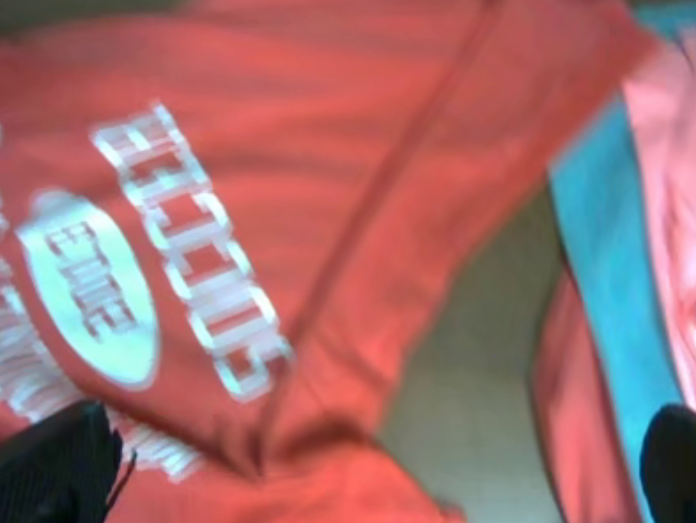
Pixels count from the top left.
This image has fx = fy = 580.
L/R offset to the salmon-pink T-shirt at <160, 208> from the tips? Tell me briefly. Just about 148 mm left.
Camera-to-salmon-pink T-shirt at <160, 208> range? Tell me briefly. About 387 mm from the camera.
